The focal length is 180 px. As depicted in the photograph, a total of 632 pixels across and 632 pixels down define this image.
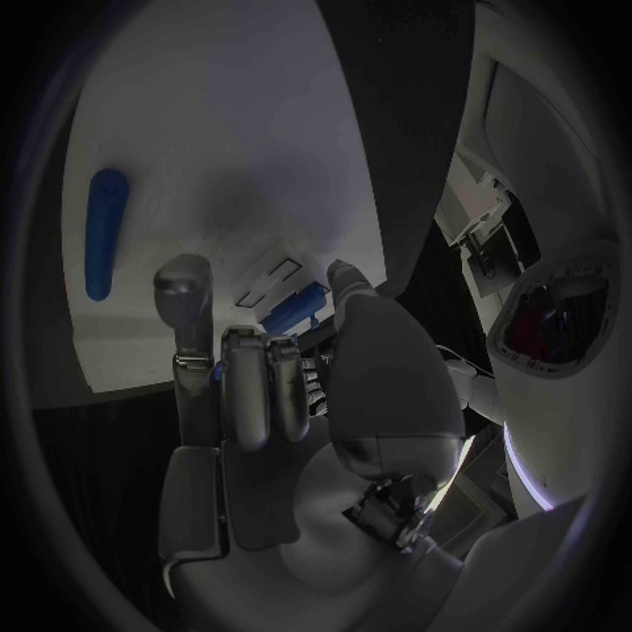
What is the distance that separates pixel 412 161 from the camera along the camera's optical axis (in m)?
0.097

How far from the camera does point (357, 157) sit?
0.269 ft

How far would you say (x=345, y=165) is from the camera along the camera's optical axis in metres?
0.084

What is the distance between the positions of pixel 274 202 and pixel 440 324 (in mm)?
1258

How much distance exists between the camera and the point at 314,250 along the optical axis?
0.144 meters

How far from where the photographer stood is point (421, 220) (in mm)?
183

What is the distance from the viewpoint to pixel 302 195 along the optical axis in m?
0.091

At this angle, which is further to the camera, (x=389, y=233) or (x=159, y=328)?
(x=389, y=233)

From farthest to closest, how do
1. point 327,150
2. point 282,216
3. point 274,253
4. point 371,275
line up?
point 371,275 > point 274,253 > point 282,216 > point 327,150

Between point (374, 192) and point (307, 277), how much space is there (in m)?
0.073

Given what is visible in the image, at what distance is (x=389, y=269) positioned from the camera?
11.28 inches

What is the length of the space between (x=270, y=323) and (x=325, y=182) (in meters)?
0.108

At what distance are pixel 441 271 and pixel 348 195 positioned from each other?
3.926 feet

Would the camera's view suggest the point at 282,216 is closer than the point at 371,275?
Yes

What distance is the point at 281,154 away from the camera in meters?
0.065

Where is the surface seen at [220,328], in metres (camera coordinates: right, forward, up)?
(-0.102, 0.182, -0.012)

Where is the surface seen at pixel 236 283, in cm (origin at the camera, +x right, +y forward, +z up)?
(-5.9, 13.1, 2.0)

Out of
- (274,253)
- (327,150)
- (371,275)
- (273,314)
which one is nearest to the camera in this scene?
(327,150)

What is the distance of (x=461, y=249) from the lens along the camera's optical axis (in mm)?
1171

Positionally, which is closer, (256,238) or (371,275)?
(256,238)

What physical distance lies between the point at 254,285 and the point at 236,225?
4.4 cm

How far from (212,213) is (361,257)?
6.43 inches

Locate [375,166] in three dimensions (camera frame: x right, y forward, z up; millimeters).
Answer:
(40, 92, 75)
